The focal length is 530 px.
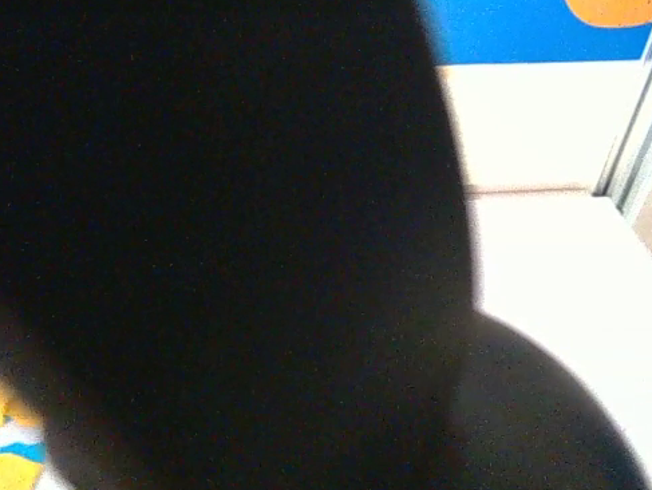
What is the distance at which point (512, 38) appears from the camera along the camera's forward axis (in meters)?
0.460

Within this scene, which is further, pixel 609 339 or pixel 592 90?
pixel 592 90

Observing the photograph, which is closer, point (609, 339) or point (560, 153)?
point (609, 339)

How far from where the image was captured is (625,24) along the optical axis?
458mm

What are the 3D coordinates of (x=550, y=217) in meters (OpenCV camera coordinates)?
(0.222, -0.027, 0.508)

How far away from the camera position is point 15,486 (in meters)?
0.321

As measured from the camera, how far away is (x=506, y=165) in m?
0.545

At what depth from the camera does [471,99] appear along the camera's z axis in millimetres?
496

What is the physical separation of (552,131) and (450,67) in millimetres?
133

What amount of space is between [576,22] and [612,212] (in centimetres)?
18.7

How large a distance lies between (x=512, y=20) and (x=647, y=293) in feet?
0.860

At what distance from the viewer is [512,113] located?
507 millimetres

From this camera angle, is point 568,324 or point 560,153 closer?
point 568,324

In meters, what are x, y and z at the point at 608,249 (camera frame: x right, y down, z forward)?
(0.261, 0.004, 0.472)

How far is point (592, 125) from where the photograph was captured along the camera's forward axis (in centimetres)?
52.1

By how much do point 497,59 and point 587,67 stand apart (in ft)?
0.294

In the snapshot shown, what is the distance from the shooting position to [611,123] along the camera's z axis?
52.1 centimetres
